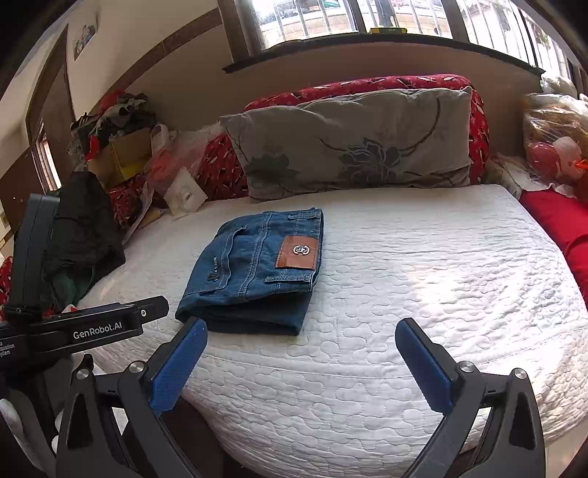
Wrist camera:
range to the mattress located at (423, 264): 11.7 inches
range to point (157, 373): 2.4 inches
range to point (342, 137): 18.9 inches
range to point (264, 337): 10.4 inches
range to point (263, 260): 12.0 inches
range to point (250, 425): 7.5 inches
